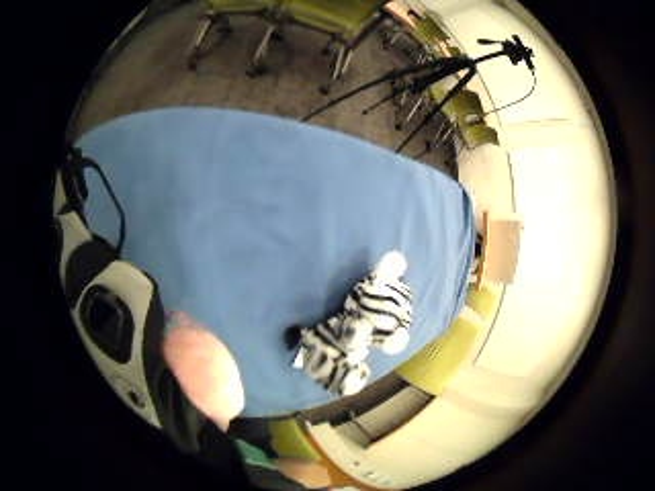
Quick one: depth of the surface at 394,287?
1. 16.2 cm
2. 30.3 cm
1.
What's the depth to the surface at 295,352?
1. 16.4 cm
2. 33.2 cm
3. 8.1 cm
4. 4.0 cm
1.
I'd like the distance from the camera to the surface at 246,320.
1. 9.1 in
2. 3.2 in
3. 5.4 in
3.
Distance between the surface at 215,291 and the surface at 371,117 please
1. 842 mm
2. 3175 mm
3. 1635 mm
3.
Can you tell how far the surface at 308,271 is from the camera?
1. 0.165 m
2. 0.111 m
1.
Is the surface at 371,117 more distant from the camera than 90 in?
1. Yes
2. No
2.
